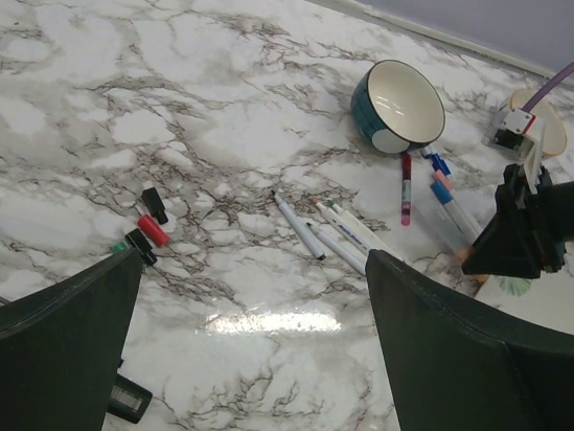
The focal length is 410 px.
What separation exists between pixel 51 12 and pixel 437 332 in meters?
0.466

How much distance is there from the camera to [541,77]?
0.776m

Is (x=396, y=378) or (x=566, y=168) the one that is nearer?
(x=396, y=378)

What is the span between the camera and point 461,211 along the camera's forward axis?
0.527 metres

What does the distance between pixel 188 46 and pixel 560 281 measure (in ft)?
1.879

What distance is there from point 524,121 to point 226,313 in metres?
0.319

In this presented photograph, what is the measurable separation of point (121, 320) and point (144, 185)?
0.867 feet

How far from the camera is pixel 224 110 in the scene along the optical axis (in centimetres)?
44.2

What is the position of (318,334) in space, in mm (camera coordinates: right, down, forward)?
(30, 115, 400)

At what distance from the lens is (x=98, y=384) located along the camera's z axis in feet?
0.370

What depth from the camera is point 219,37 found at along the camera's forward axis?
0.473 metres

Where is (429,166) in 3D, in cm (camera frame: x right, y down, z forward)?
(18.8, -6.5, 54.9)

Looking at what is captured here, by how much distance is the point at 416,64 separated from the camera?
61.9 cm

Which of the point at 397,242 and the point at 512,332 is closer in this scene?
the point at 512,332

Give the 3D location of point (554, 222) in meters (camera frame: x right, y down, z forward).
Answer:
(0.250, 0.006, 0.390)

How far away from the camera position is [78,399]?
102mm

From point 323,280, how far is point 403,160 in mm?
205

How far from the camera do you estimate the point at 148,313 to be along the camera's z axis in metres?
0.340

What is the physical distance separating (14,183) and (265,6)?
14.62 inches

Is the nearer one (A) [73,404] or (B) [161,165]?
(A) [73,404]

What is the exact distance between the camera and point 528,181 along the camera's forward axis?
1.292ft

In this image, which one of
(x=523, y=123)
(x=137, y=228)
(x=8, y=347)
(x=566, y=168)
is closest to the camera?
(x=8, y=347)

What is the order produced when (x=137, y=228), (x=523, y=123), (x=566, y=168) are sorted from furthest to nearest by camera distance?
(x=566, y=168) > (x=523, y=123) > (x=137, y=228)
